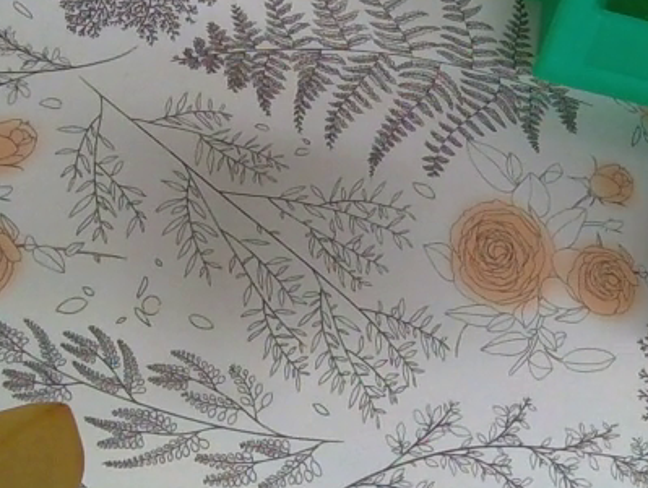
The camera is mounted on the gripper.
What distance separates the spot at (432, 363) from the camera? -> around 215 millimeters
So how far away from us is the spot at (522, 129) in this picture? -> around 242 millimeters
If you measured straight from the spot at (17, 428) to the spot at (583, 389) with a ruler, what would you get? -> around 187 millimeters
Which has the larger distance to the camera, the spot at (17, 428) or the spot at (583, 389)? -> the spot at (583, 389)
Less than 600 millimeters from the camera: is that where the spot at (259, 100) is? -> yep
